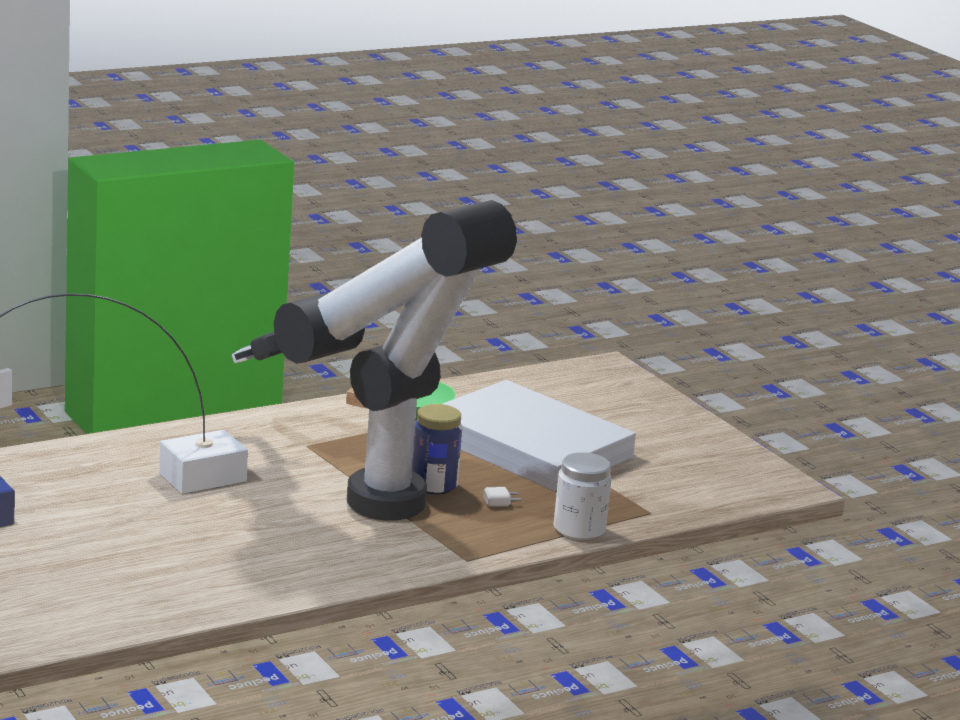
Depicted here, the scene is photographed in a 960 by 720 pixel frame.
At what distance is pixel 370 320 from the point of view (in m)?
3.12

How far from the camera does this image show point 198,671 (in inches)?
168.06

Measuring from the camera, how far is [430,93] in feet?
25.87

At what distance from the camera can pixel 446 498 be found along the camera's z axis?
329.5 centimetres

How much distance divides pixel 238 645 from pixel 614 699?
0.70 m

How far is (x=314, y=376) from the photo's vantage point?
557.2 centimetres

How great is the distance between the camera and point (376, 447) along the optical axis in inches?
126.06

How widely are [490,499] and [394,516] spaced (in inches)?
5.74

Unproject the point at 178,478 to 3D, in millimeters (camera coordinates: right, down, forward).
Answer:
(-415, 163, 3244)

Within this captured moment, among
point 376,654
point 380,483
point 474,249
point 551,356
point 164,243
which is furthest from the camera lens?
point 551,356

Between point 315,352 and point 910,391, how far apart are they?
2.94 meters

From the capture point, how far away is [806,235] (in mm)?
6824

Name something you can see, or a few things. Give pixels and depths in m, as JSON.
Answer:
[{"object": "box", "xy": [534, 432], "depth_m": 3.430}]

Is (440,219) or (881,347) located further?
(881,347)

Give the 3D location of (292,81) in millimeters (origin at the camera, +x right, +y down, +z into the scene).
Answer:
(-628, -933, 7887)

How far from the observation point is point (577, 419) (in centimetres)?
348.6

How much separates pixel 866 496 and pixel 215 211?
5.109 feet

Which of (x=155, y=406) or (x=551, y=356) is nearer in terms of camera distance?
(x=155, y=406)
